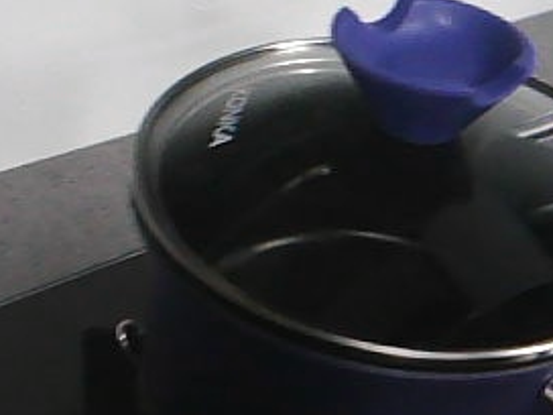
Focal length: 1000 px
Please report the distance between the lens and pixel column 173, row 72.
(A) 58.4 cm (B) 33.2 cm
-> A
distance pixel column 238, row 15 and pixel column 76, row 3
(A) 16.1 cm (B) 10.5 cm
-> B
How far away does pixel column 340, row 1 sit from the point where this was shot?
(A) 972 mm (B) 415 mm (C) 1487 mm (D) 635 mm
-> D
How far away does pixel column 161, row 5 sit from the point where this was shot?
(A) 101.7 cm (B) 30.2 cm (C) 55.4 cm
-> C
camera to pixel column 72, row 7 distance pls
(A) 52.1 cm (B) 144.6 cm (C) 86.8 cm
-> A
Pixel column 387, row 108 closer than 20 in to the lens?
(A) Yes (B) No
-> A
